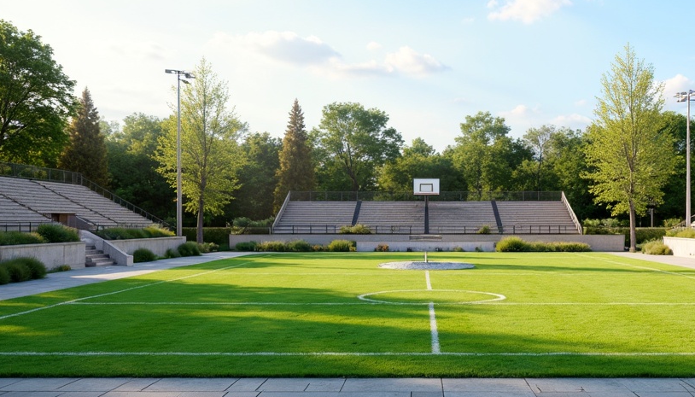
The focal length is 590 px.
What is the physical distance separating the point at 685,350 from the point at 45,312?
43.0ft

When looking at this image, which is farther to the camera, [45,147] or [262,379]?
[45,147]

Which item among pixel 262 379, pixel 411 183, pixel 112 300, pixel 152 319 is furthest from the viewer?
pixel 411 183

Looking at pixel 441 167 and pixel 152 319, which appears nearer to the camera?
pixel 152 319

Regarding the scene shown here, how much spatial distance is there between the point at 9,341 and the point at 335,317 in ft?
18.5

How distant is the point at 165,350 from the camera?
9734mm

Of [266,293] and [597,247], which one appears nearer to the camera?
[266,293]

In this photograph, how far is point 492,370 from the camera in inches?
304

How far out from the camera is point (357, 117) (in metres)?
75.3

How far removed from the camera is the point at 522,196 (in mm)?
55085

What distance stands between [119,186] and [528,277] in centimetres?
5230

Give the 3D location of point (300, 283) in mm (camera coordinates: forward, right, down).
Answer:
(19525, -1425, 2763)

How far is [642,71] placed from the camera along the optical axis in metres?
42.0

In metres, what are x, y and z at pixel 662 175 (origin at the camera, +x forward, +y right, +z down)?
(42.18, 24.13, -1.74)

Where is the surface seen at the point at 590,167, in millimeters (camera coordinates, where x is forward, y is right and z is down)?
(65176, 28259, -3551)

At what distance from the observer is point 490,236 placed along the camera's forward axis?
1767 inches

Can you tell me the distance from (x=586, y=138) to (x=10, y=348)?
209 feet

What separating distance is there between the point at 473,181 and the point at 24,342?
64348mm

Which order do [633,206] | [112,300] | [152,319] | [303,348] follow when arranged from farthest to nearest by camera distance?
[633,206]
[112,300]
[152,319]
[303,348]

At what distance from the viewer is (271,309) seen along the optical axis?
13.9 metres

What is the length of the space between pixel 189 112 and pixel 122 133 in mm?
40163

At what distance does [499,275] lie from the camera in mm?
22041

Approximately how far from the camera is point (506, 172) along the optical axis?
67.7m
